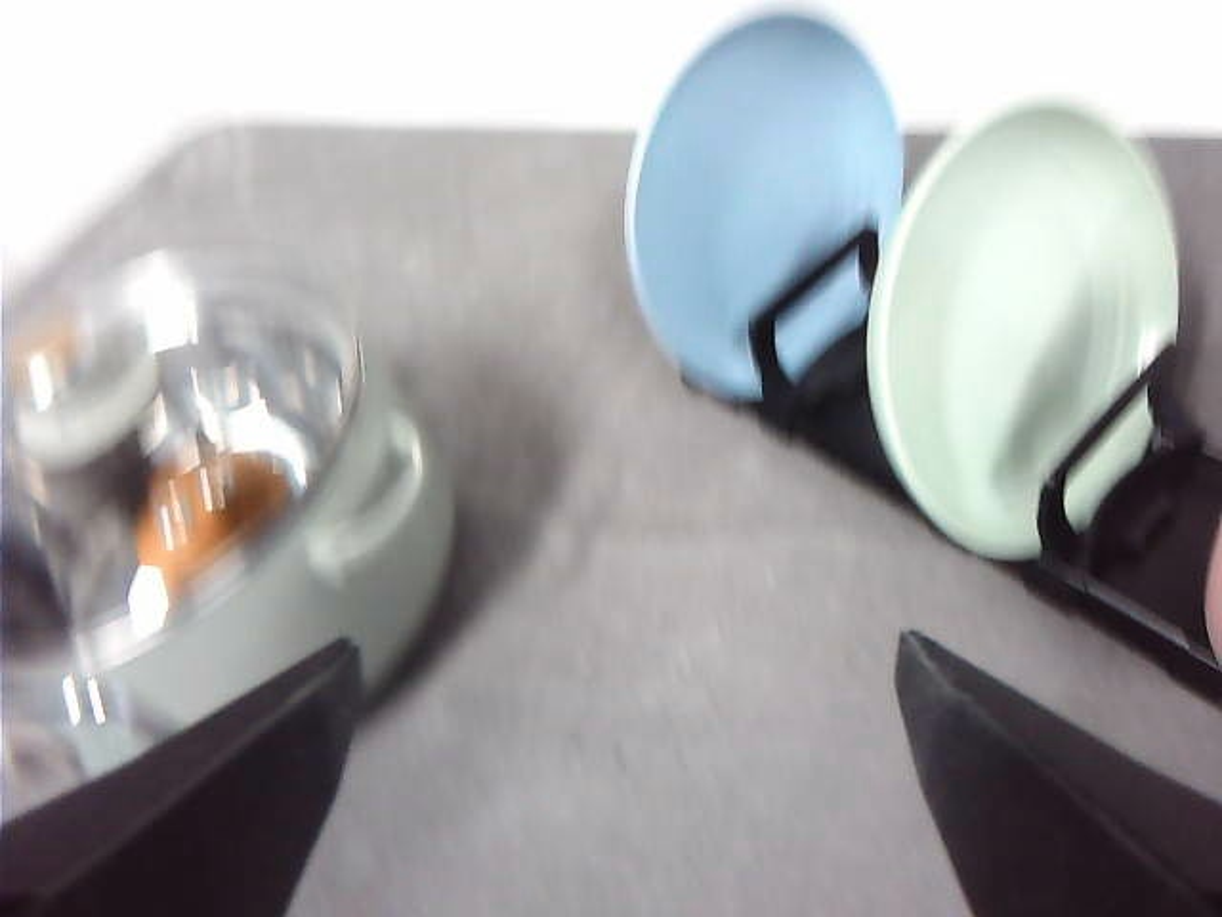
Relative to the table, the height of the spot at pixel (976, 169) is 16.4 cm.
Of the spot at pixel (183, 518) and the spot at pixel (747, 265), the spot at pixel (183, 518) is higher.
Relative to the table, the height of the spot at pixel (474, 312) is 0.0 cm.
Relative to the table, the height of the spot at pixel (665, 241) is 12.3 cm.
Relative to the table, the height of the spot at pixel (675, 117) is 17.4 cm.
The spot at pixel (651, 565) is 0.0 cm above the table.
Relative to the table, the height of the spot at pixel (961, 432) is 6.9 cm.
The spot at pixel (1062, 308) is 7.8 cm above the table.
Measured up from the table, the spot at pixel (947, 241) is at 14.6 cm.
